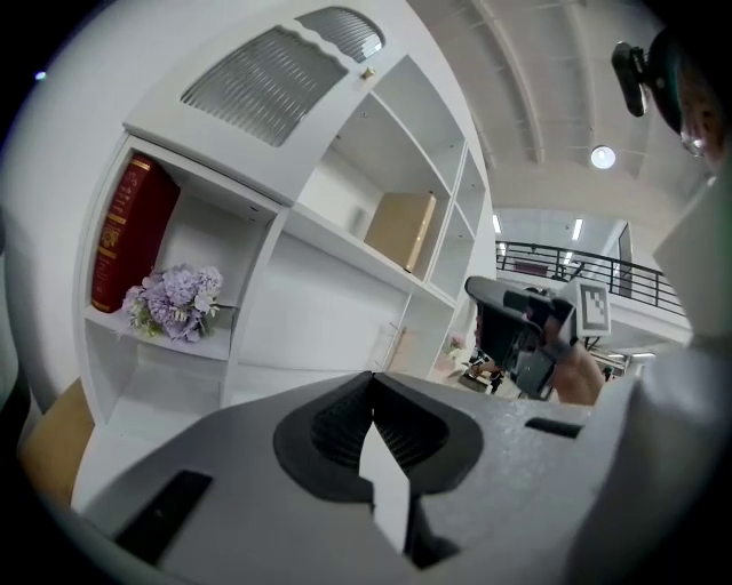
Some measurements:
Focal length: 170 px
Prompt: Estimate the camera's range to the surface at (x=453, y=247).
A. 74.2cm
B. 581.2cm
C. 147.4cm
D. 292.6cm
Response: A

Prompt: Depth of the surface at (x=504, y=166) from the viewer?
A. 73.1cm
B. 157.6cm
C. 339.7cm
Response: C

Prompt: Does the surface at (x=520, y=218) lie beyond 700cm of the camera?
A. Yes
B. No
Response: B

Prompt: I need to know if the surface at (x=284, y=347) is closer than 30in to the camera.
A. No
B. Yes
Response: B

